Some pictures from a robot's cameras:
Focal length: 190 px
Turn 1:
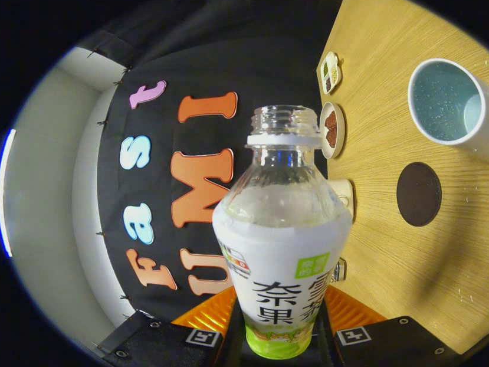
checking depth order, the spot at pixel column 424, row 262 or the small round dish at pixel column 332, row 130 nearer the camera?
The spot at pixel column 424, row 262 is the nearer one.

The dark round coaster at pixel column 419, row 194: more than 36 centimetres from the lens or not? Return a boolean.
false

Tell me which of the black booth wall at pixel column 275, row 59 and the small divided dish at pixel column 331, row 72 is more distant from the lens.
The more distant is the black booth wall.

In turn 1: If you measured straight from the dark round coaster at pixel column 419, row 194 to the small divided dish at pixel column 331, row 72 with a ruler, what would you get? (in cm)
My estimate is 48 centimetres.

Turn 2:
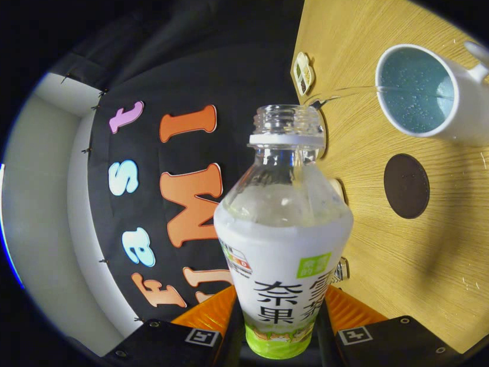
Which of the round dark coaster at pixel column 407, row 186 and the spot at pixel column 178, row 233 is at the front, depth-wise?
It looks like the round dark coaster at pixel column 407, row 186 is nearer.

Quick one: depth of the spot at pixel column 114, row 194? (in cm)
Roughly 80 centimetres from the viewpoint.

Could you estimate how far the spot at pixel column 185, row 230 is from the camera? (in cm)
Approximately 72 centimetres.

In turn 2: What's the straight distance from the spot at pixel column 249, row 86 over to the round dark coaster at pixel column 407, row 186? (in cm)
Looks like 76 centimetres.

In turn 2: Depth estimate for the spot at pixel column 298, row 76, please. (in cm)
Depth: 51 centimetres.

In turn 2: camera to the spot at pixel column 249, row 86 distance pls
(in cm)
I'd say 74 centimetres.

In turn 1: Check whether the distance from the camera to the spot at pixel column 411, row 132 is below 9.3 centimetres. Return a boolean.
false

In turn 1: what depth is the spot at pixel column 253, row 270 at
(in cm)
It's roughly 7 centimetres from the lens.

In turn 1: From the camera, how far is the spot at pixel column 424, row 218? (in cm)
Somewhere near 16 centimetres.

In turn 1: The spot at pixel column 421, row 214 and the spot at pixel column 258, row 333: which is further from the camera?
The spot at pixel column 421, row 214.

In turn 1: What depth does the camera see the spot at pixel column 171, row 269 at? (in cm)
Close to 75 centimetres.

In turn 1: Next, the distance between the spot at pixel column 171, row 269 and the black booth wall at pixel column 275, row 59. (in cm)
Close to 118 centimetres.

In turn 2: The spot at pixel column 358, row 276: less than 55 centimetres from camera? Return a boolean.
true

